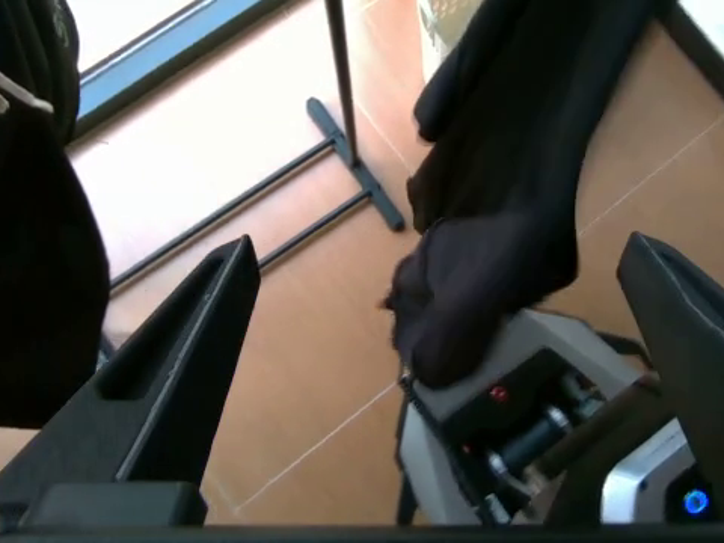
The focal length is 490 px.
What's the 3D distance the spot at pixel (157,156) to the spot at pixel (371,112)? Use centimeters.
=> Just about 54 centimeters.
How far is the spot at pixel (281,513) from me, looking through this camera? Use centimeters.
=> I'd say 120 centimeters.
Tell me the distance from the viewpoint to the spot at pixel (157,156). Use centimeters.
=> Approximately 125 centimeters.
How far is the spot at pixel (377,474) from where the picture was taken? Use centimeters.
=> 121 centimeters, roughly.
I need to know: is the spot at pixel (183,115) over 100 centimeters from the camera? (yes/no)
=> Yes.
